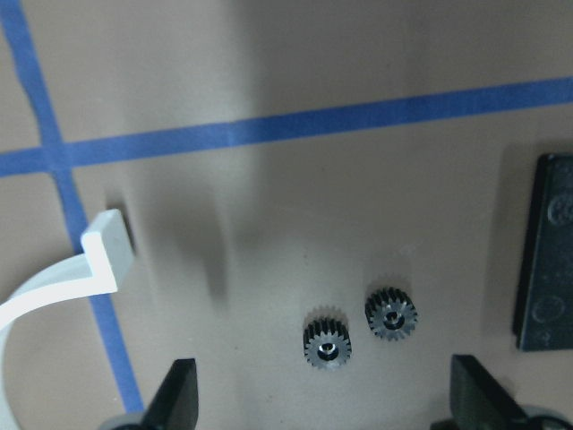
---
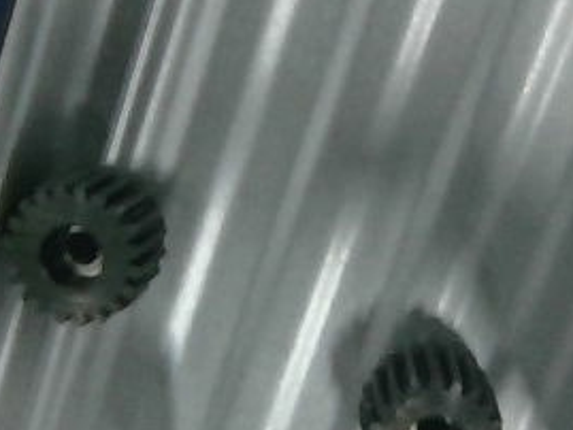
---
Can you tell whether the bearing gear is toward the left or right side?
left
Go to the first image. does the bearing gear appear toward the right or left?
right
